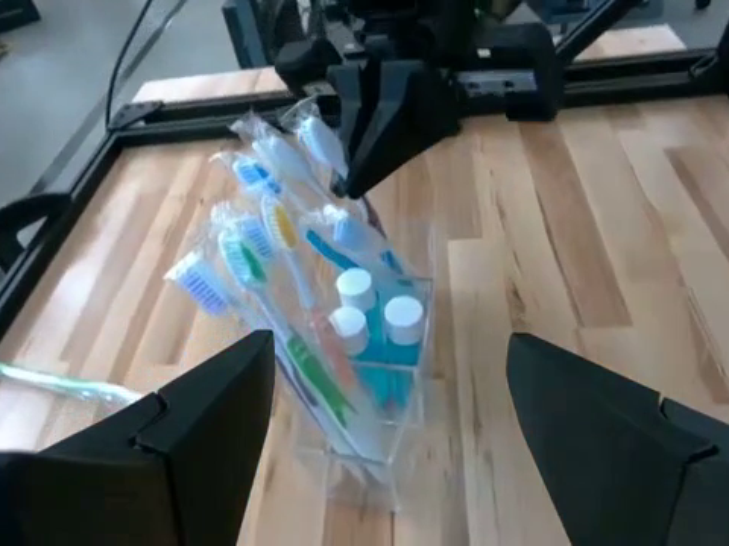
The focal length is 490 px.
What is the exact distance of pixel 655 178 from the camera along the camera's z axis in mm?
479

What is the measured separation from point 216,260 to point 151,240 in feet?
1.041

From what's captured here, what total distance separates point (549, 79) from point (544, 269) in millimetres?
200

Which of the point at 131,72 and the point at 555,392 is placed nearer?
the point at 555,392

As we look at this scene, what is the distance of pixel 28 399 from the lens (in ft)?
1.287

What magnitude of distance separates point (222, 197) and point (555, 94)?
1.255 feet

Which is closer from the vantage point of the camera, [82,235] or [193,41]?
[82,235]

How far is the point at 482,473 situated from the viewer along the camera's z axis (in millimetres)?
314

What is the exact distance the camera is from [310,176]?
28.1cm

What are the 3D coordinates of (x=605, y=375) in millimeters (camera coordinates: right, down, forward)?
(40, 17, 83)

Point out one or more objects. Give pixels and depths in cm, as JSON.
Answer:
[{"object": "toothbrushing station", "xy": [353, 348], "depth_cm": 29.4}]

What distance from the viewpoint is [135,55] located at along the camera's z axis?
3.087 m

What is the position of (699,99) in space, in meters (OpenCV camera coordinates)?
(0.375, -0.195, 0.557)

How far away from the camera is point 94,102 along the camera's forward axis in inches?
107.66

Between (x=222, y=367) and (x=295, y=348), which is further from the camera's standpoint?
(x=295, y=348)

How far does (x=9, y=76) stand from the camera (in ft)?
10.369

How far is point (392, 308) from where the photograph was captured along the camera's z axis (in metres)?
0.294

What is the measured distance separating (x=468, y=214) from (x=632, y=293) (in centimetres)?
15.8
